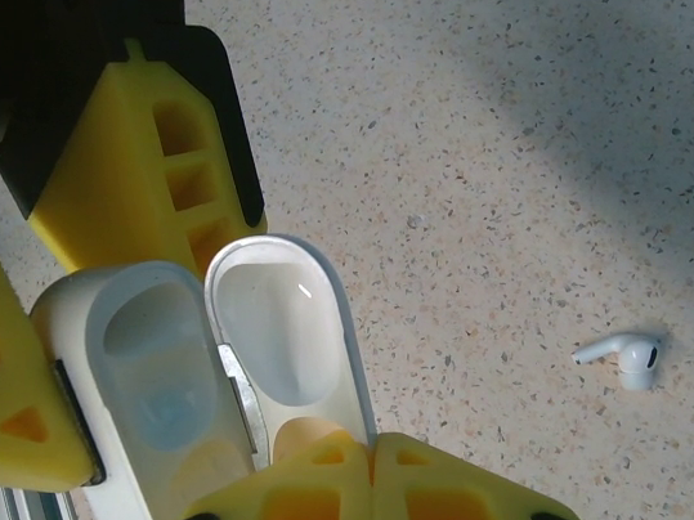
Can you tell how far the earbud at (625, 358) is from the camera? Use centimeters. Around 19.5 centimeters.
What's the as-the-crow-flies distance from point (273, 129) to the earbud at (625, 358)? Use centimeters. That's roughly 23.1 centimeters.
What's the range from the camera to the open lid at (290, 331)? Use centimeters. Looks like 8.5 centimeters.
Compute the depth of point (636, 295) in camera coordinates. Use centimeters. Close to 20.9 centimeters.
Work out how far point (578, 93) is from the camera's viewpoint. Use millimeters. Depth: 237 millimeters.
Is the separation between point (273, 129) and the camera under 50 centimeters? Yes.
